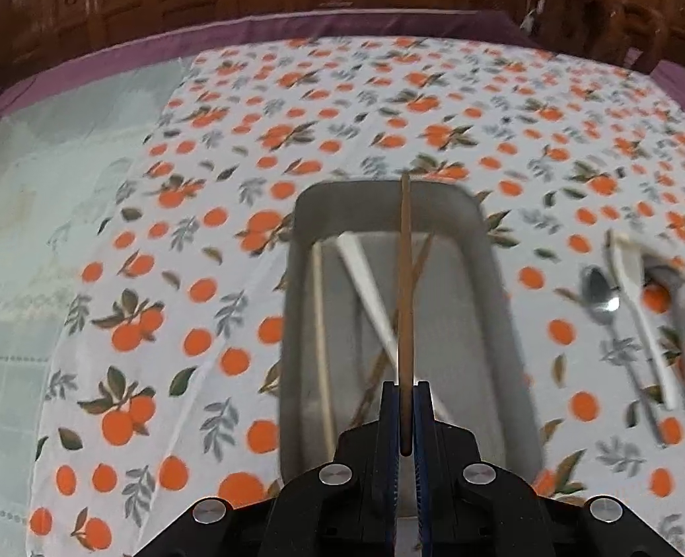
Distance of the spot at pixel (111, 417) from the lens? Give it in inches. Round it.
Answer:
Roughly 9 in.
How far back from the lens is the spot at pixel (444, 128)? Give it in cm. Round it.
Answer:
Looks like 41 cm.
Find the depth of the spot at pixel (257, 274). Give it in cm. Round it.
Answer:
30 cm or so.
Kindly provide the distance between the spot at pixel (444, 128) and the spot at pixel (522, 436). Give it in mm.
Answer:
Around 330 mm, point to point.
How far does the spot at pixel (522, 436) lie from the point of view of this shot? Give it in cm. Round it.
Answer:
19 cm, roughly.
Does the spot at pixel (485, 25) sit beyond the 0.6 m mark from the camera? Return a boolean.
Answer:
true
